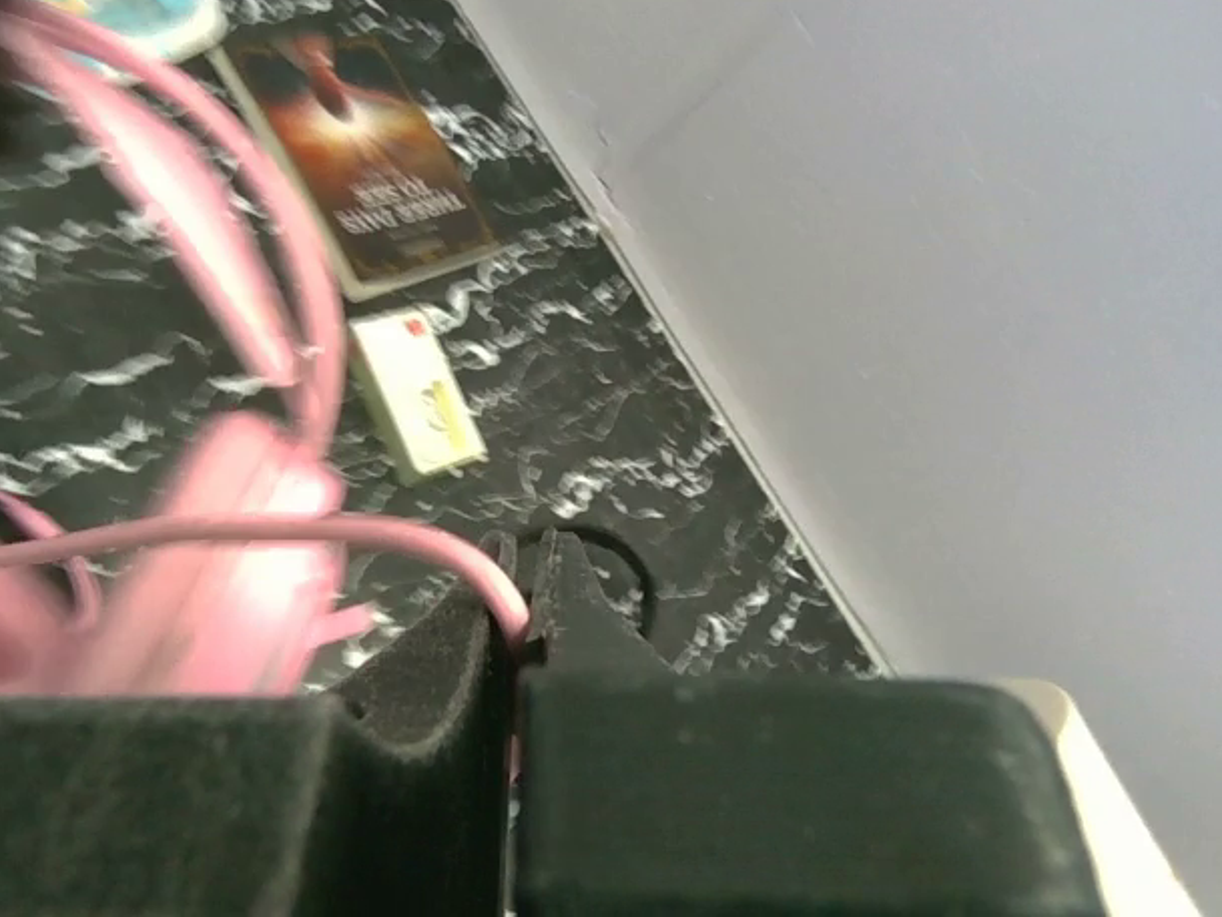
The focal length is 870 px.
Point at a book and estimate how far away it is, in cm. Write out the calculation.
Pixel: (334, 115)
Opposite edges: (287, 29), (429, 278)
Span in pixels = sqrt((429 - 287)**2 + (278 - 29)**2) = 287 px
Actual span ~ 22.5 cm
Depth = focal length * actual span / span in pixels = 870 * 22.5 / 287 = 68.2 cm
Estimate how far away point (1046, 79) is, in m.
0.533
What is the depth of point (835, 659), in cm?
75.4
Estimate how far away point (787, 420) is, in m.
0.768
